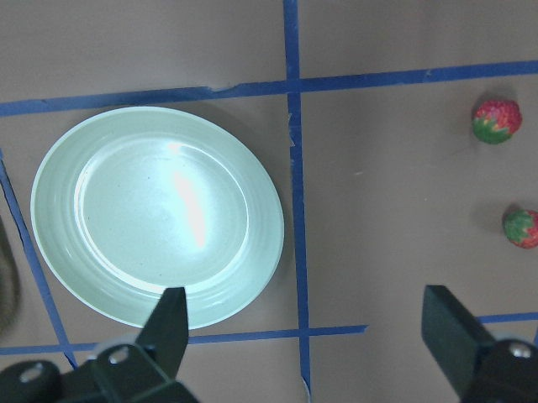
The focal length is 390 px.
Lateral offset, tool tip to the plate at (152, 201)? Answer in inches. left: 4.5
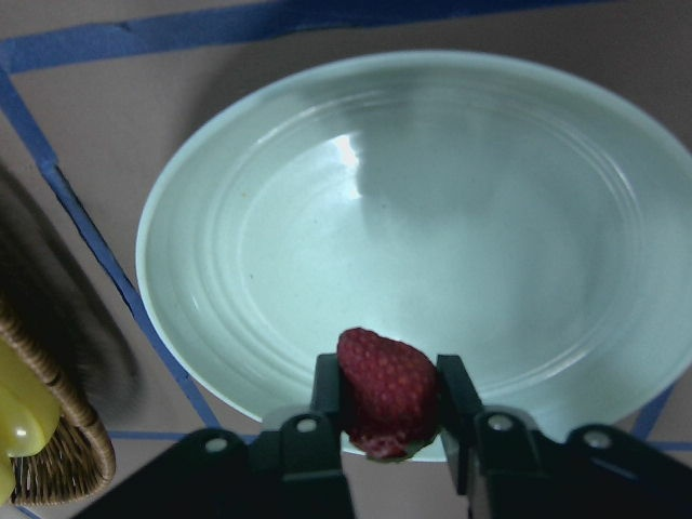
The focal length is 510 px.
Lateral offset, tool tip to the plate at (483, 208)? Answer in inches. right: 1.2
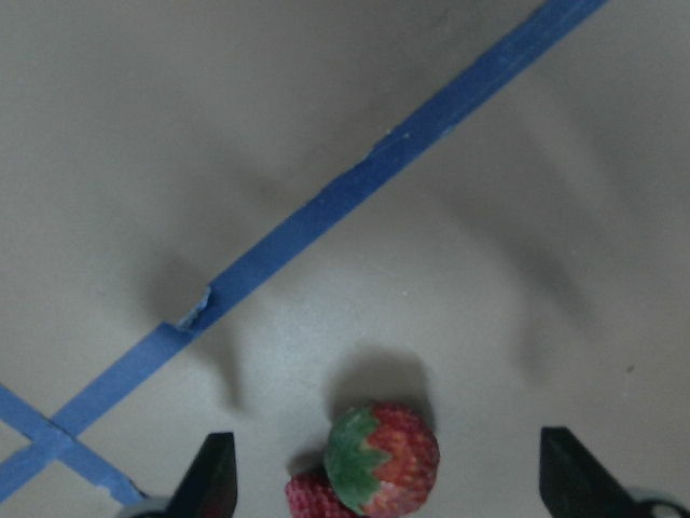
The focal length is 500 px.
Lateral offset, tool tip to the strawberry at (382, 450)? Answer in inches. left: 0.1
